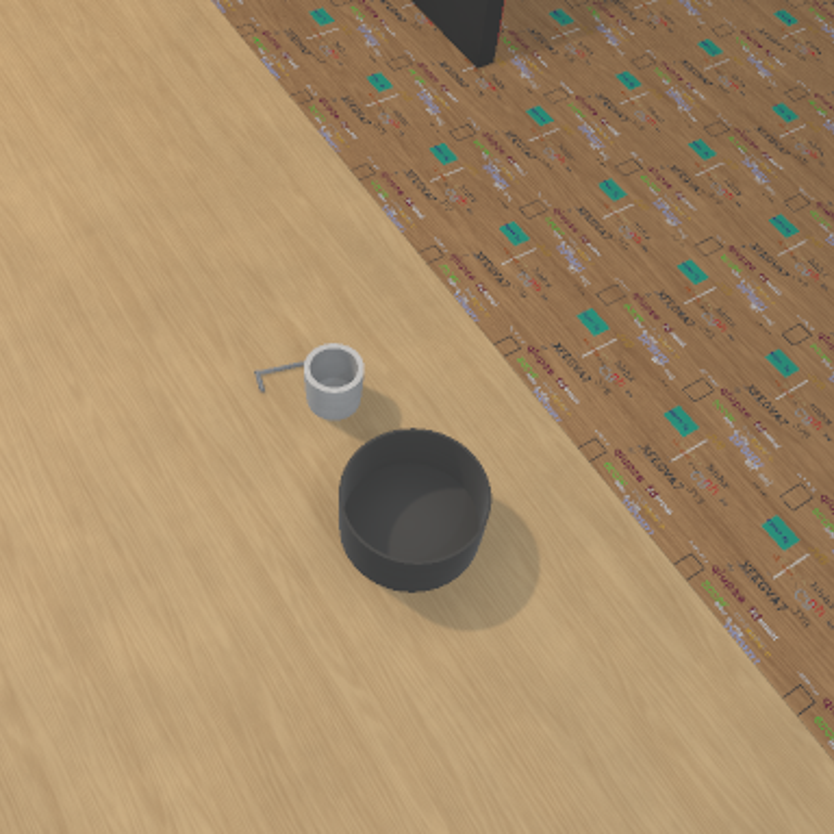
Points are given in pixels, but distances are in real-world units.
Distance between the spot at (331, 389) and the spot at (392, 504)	10.4 centimetres
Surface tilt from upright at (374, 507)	90 deg
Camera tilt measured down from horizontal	57 deg
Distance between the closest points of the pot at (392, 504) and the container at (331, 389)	5.4 centimetres
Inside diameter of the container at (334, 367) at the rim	3.9 centimetres
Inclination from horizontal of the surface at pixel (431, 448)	89 deg
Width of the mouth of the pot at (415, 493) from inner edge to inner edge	10.9 centimetres
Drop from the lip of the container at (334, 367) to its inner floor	4.1 centimetres
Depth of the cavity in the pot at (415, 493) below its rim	4.9 centimetres
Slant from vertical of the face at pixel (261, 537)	90 deg
